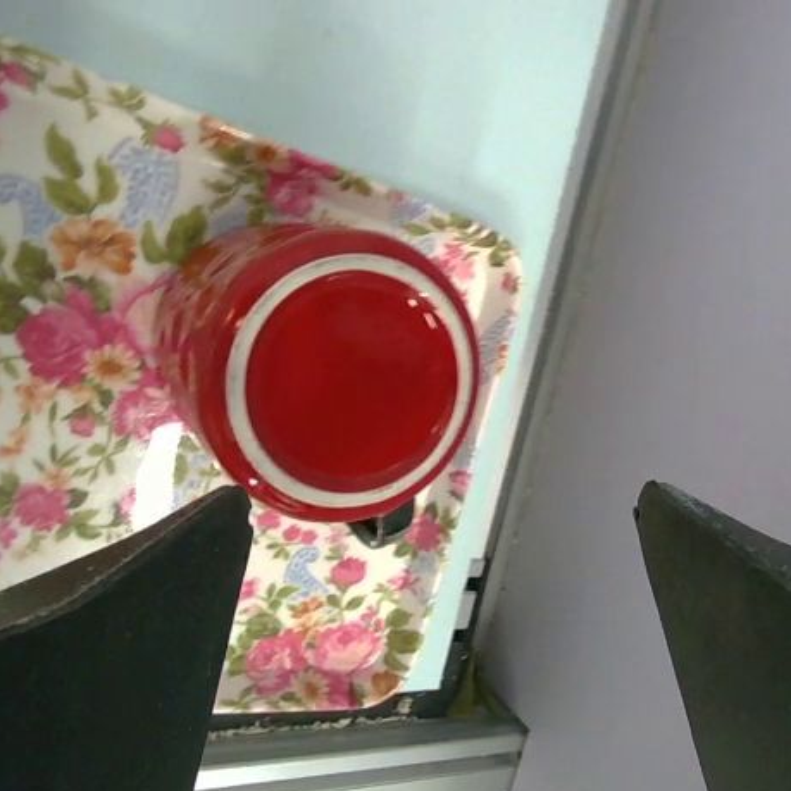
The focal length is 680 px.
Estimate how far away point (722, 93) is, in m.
0.293
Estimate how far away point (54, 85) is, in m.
0.199
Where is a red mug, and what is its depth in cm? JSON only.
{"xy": [319, 345], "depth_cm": 17.2}
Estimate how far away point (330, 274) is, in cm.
17.0
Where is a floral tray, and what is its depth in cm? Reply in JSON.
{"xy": [50, 188], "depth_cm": 20.9}
